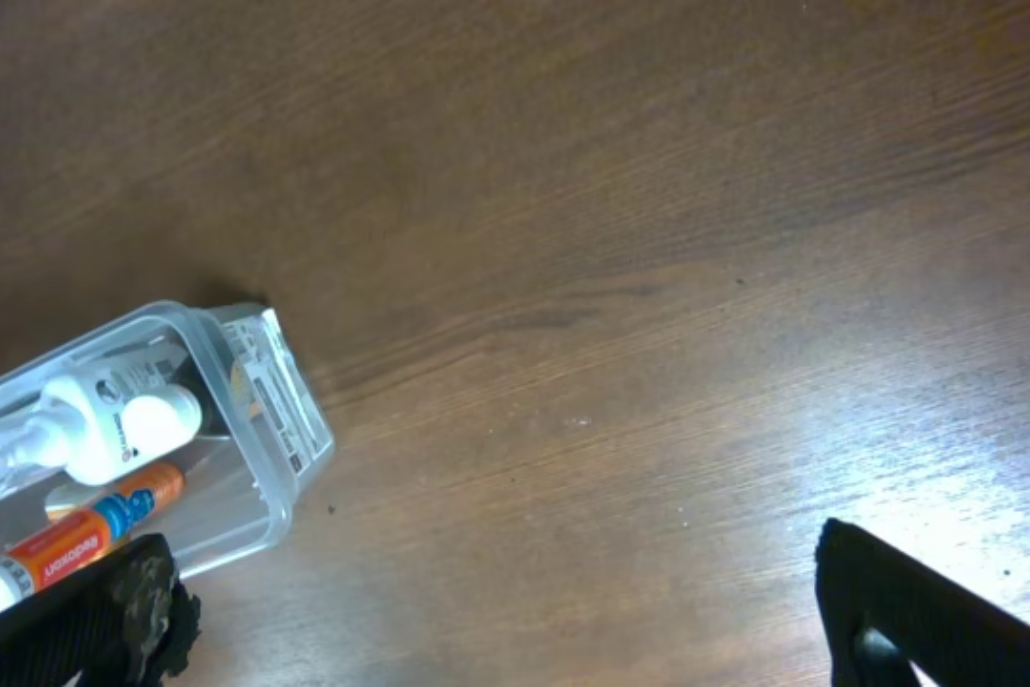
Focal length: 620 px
[request] Does the width of the white cap located at (161, 416) exceed 67 millimetres?
1. No 2. Yes
[reply] 1.
[request] i want the white cap located at (161, 416) where the white bottle located at (71, 437) is. how far left/right, up/down and forward/back in camera terms?
1. left: 53 millimetres, then down: 12 millimetres, then forward: 16 millimetres 2. right: 53 millimetres, then down: 12 millimetres, then forward: 16 millimetres
[reply] 1.
